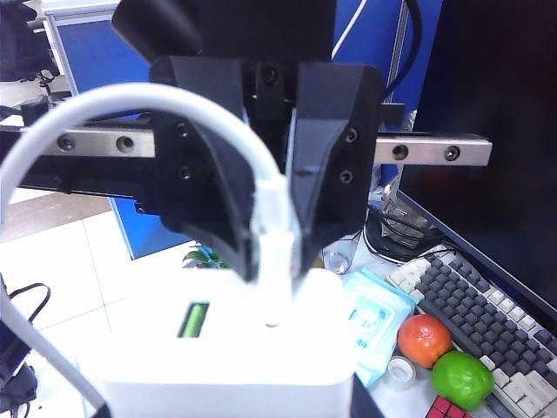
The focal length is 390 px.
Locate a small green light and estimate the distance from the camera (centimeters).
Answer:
[194,320], 8.9 centimeters

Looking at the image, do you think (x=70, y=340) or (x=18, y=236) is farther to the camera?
(x=18, y=236)

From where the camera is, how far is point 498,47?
0.438 meters

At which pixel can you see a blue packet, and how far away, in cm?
(374,322), 63.8 cm

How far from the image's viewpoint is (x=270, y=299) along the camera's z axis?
8.8cm

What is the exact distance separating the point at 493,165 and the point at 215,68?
1.515 ft

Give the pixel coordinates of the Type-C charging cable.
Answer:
(157, 100)

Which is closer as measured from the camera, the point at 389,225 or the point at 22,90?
the point at 389,225

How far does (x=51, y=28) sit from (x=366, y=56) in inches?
21.32

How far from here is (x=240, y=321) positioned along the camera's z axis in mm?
88

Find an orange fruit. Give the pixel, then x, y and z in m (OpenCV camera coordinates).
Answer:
[422, 340], at (0.207, 0.198, 0.593)

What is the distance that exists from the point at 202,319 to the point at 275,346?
0.019 m

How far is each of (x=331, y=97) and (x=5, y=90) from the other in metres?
3.200

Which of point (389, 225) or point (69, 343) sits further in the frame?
point (69, 343)

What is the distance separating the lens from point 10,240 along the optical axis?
2020 mm

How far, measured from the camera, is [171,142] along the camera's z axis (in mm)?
140

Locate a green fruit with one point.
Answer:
[461,379]

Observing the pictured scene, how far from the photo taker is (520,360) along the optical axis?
0.591 meters

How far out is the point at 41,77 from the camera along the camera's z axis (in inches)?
100.47

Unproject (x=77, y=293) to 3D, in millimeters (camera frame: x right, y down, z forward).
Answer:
(-903, 376, 1748)

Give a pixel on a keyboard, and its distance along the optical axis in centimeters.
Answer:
(487, 322), 63.8 centimeters

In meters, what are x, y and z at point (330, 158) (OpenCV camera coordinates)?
(0.014, -0.015, 0.119)

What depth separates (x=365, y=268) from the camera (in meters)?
0.785
